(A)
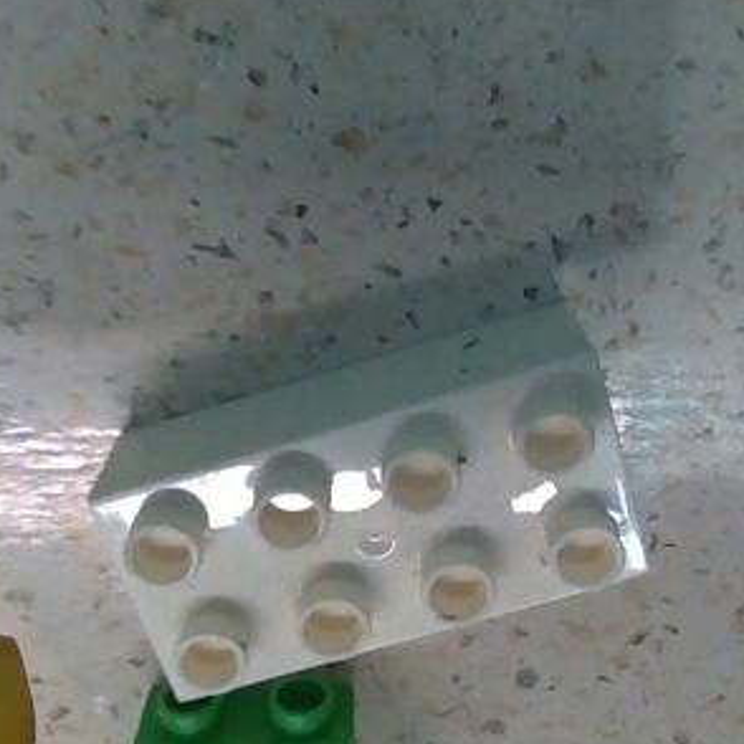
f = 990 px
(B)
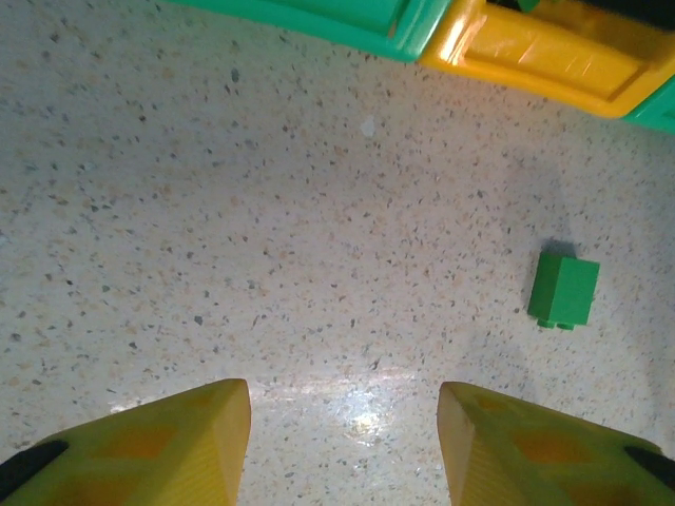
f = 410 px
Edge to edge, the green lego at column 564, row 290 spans 36 mm.
